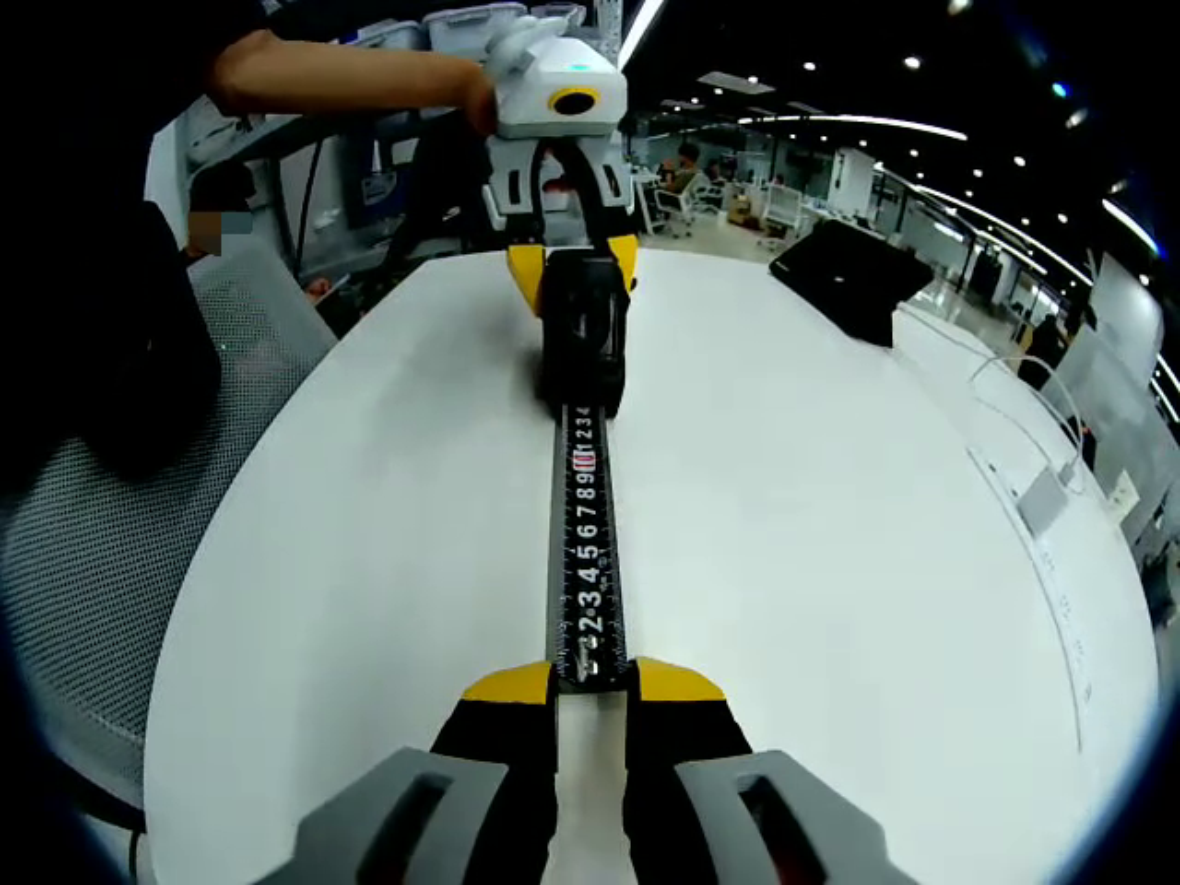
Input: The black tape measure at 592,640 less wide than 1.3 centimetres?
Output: No.
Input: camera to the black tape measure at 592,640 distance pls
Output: 5 inches.
